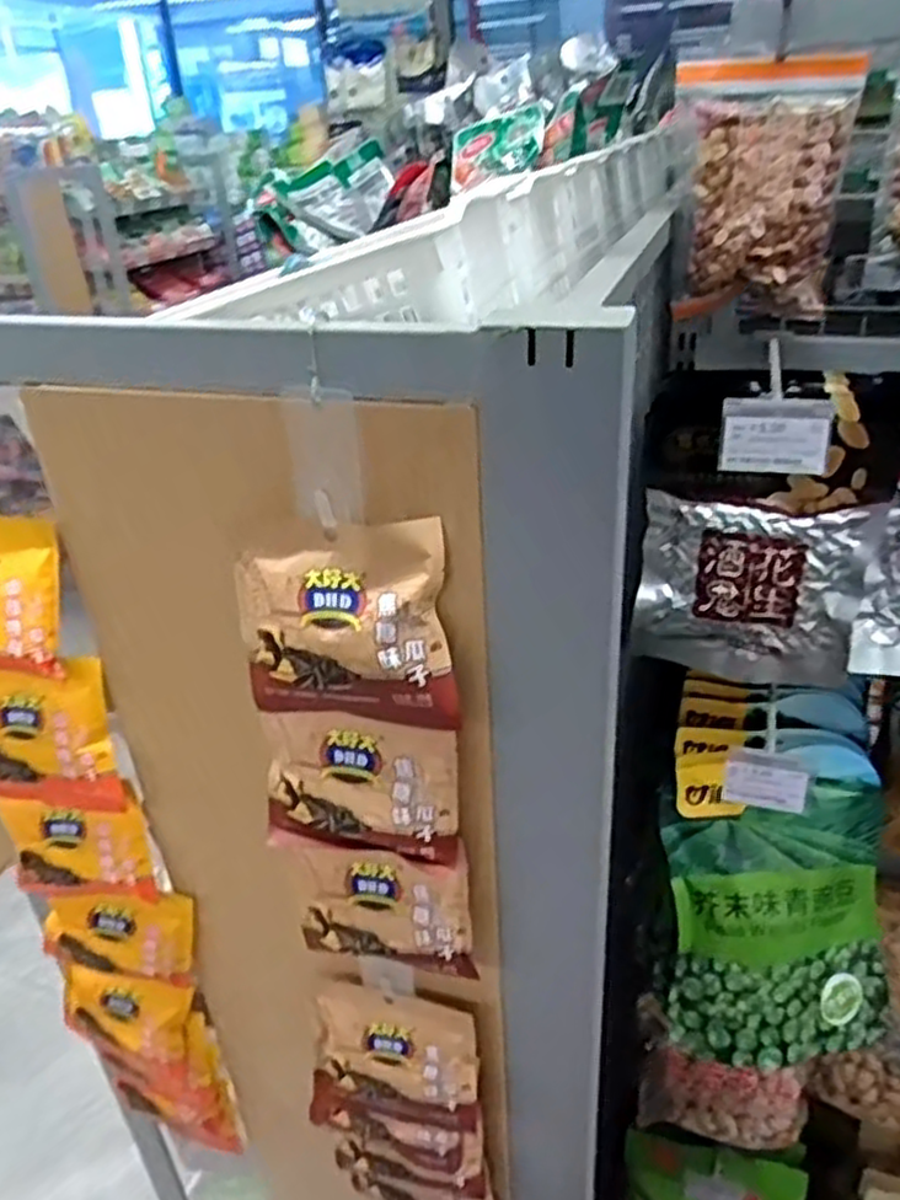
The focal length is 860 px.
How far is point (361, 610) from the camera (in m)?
0.41
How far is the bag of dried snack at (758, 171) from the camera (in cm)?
62.1
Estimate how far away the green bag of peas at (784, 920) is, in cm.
67.9
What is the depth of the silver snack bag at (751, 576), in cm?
64.6
